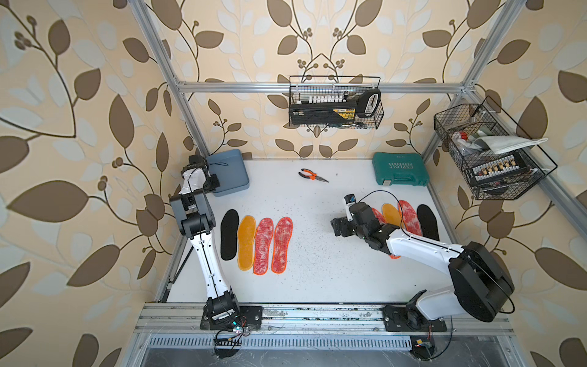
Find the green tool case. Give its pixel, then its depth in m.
(390, 168), 1.129 m
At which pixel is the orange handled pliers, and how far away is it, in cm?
(313, 176), 114.3 cm
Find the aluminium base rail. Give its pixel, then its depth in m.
(150, 318), 0.764 m
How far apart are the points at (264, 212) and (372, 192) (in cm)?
49.6
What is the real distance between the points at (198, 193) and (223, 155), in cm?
59.0
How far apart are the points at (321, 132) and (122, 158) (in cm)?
80.4
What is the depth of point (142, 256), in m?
0.780
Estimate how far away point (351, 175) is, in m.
1.164
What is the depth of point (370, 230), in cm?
68.5
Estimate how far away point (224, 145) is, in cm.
120.2
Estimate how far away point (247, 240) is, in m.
0.933
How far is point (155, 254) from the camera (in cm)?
84.2
